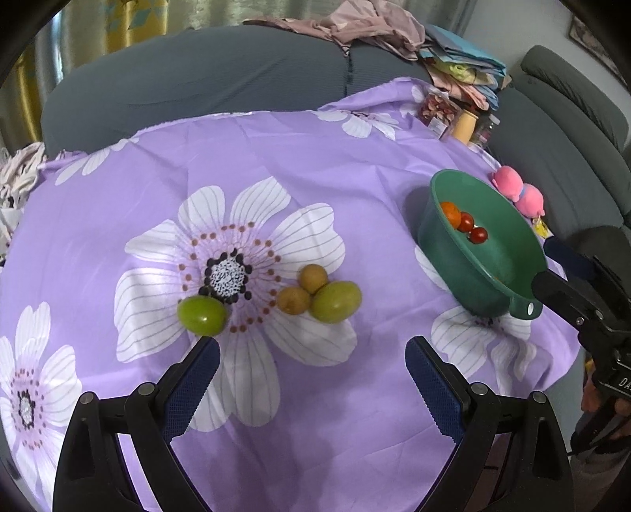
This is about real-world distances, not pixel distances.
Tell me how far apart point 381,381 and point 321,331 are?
6.9cm

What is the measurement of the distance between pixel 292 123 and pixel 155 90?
30.5 centimetres

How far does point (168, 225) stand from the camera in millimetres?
207

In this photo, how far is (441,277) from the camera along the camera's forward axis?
0.726 feet

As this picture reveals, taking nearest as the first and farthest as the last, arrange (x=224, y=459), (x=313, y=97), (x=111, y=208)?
(x=224, y=459) → (x=111, y=208) → (x=313, y=97)

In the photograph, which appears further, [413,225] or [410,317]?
[413,225]

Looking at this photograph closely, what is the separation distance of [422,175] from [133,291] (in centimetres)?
41.8

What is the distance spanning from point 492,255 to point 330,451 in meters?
0.341

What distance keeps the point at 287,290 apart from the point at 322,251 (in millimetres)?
60

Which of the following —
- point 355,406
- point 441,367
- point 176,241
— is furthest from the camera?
point 176,241

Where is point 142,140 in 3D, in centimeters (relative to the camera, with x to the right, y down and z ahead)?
(-30.8, -23.3, 30.9)

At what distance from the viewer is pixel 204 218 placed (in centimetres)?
21.8

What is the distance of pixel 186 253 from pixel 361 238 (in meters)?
0.171

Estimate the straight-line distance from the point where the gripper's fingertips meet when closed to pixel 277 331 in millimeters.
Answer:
79

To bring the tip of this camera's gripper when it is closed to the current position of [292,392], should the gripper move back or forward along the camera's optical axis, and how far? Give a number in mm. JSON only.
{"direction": "forward", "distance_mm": 43}

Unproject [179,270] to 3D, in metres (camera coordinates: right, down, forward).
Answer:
(-0.119, 0.000, 0.190)

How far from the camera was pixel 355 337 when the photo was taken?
0.208m

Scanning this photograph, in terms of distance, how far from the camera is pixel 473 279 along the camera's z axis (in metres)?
0.192

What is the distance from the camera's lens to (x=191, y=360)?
0.274 feet

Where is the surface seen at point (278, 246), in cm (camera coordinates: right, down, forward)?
(-3.4, -2.2, 22.6)

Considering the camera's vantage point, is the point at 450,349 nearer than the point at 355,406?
No

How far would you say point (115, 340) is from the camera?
14.4 cm

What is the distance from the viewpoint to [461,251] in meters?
0.192

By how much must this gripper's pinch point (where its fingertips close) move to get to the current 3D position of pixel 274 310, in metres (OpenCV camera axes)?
(-0.035, 0.001, 0.080)

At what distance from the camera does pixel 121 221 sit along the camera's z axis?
219mm

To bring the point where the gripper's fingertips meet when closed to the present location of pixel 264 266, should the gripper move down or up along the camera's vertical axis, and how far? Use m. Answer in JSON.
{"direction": "up", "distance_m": 0.038}

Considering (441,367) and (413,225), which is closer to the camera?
(441,367)
